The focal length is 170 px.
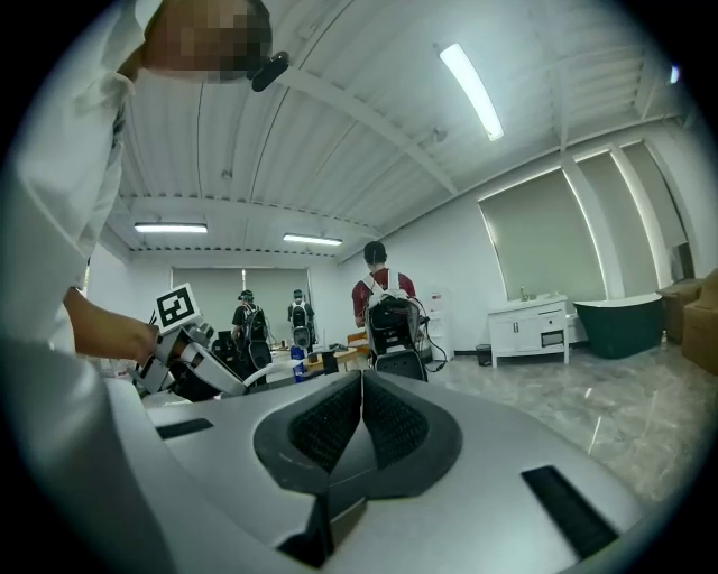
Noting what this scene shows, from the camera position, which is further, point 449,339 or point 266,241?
point 266,241

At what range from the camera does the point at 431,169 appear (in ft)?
6.17

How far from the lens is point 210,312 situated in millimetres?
3120

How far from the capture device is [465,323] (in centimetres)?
259.5

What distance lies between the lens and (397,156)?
176.1cm

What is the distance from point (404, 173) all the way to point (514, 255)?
2.06 metres

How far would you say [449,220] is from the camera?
2.75 m

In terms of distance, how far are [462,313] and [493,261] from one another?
98.9 centimetres

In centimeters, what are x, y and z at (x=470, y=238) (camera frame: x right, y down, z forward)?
(185.0, -84.7, 250.4)

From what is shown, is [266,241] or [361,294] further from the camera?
[266,241]

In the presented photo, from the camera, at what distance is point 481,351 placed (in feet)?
6.71

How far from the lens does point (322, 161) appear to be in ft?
5.80

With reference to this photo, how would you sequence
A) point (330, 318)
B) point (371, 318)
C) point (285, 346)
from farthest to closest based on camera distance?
point (330, 318)
point (285, 346)
point (371, 318)

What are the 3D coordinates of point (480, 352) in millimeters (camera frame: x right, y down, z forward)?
(1729, 931, 2059)

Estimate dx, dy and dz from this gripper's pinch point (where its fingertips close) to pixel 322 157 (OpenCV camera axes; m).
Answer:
(-0.452, -1.618, 1.592)

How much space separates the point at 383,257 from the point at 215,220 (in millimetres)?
3028

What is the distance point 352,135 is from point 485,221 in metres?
2.35

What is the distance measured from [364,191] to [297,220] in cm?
126.6

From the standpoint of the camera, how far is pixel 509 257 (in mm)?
2074

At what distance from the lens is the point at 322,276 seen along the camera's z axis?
4975mm

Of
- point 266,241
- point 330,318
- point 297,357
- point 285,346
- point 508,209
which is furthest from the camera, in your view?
point 330,318

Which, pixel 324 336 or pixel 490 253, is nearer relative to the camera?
pixel 490 253

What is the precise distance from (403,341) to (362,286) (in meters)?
0.47

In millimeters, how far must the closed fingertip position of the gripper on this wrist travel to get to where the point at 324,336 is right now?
4830

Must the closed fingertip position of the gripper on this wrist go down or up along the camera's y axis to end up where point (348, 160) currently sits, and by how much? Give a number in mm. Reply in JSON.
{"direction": "up", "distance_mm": 1645}

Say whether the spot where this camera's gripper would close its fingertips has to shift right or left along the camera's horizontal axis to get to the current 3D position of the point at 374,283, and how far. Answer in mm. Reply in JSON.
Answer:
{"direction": "right", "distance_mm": 99}

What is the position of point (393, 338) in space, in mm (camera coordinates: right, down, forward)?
(221, 342, 1122)
